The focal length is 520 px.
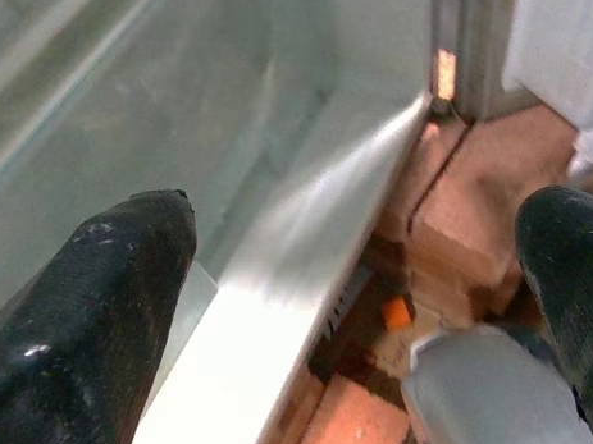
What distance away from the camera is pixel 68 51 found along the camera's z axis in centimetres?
21.2

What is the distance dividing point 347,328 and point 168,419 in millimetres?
283

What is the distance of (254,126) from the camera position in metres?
0.382

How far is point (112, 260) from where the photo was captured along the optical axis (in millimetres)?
72

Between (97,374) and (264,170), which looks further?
(264,170)

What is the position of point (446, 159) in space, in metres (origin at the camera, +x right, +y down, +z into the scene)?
(0.133, -0.056, 0.456)

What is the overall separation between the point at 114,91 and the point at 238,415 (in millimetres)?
211

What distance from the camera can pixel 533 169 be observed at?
431 mm

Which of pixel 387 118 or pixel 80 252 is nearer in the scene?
pixel 80 252

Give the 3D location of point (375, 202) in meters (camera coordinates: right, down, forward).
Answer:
(0.060, -0.015, 0.398)

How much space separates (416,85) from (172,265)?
38.0cm

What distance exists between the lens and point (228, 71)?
33.2cm

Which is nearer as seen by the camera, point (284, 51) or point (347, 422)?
point (284, 51)

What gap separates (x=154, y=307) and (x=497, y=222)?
0.391m

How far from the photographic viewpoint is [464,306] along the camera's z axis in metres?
0.538

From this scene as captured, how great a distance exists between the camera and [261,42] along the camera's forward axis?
349 mm

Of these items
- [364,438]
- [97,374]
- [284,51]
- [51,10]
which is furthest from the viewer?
[364,438]

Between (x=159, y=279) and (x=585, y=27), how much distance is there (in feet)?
1.065

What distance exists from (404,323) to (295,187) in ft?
0.828

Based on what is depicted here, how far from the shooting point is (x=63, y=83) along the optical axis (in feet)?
0.710

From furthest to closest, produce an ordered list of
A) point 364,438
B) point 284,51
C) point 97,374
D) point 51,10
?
point 364,438 → point 284,51 → point 51,10 → point 97,374

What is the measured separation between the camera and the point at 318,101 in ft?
1.444

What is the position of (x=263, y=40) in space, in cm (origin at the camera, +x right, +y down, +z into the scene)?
(-2.3, -12.3, 34.9)
